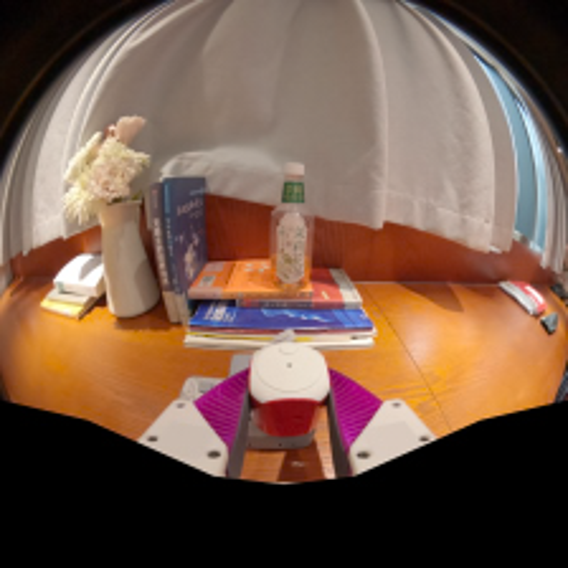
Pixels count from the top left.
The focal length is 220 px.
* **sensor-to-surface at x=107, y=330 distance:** 308 mm.
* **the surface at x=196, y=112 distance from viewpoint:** 346 mm.
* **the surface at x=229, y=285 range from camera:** 374 mm.
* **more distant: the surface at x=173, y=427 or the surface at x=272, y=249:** The surface at x=272, y=249.
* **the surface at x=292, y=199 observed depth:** 310 mm.
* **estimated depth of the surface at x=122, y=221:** 306 mm.
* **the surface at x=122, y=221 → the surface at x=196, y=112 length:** 285 mm.
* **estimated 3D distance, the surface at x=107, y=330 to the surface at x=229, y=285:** 263 mm.
